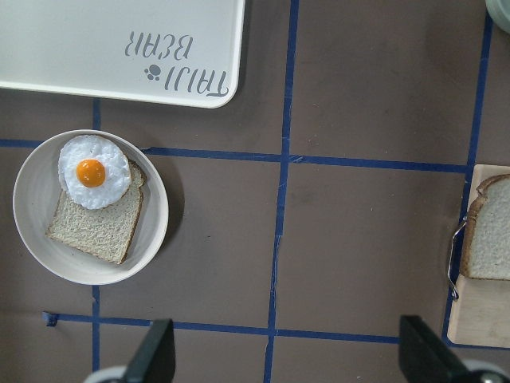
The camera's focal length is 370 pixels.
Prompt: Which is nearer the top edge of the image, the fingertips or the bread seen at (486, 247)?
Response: the bread seen at (486, 247)

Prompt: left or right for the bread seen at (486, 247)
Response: right

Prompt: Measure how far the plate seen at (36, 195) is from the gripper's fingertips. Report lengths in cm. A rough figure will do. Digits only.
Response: 44

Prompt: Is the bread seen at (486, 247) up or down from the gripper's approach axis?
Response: down

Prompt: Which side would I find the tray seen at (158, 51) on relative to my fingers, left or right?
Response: left

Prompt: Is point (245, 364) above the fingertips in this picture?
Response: no

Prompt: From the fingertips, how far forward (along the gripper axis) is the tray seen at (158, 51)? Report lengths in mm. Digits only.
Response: 325

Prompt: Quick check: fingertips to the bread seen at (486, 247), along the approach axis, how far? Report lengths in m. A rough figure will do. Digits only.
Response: 0.30

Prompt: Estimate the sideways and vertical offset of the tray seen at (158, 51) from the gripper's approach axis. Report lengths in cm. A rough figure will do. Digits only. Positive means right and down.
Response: -14, -20

